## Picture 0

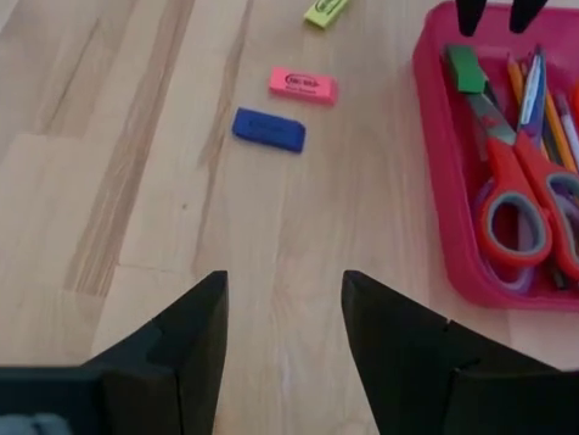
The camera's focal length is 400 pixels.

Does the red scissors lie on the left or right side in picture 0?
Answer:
right
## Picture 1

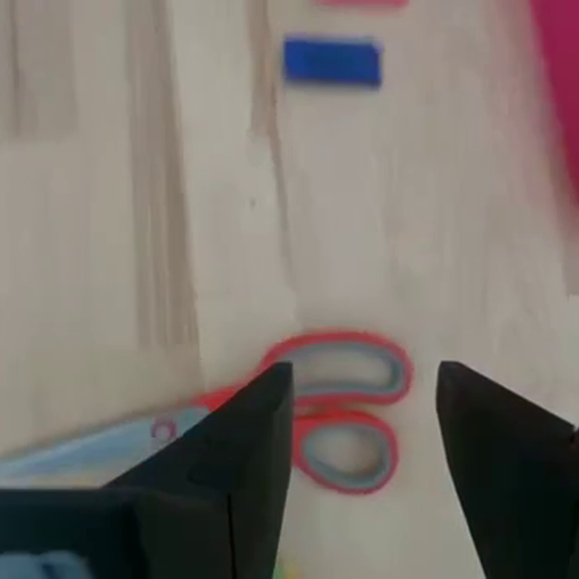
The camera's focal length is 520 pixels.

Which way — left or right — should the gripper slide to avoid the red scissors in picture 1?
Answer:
right
